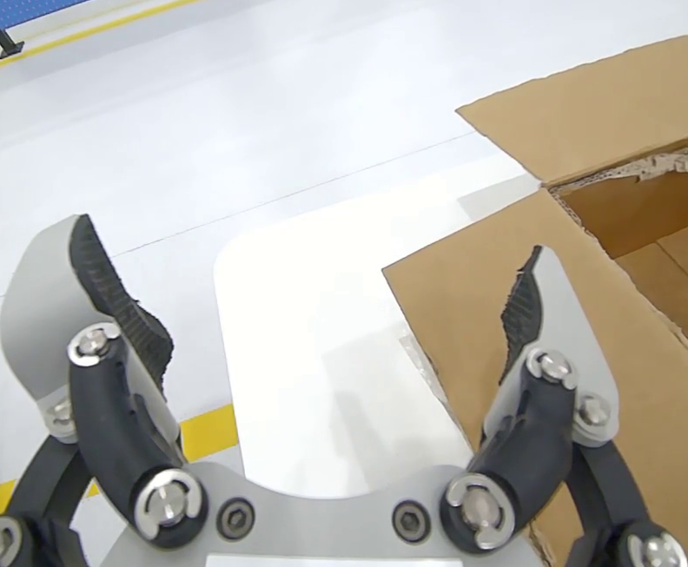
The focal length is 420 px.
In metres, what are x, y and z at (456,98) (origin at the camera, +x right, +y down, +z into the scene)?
(0.426, -0.693, 1.516)

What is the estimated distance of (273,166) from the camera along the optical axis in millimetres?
1424

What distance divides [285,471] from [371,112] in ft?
4.645

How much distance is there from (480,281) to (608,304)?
0.067m

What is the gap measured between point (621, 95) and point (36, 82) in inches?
100.78

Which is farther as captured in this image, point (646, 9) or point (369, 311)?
point (646, 9)

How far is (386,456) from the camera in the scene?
35.5 centimetres

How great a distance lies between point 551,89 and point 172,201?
1.312 m

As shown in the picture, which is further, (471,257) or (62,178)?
(62,178)

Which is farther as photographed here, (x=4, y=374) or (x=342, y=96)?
(x=342, y=96)

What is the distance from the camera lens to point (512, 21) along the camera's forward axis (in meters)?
1.737

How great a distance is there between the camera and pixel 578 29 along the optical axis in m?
1.658

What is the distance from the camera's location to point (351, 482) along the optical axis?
348mm

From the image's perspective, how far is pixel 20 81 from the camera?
1.930m

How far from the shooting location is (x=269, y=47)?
1.832 meters

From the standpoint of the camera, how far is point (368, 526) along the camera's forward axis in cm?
7.5

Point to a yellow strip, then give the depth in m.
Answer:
(207, 430), 1.018 m

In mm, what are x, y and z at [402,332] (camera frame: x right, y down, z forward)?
(55, 46, 406)
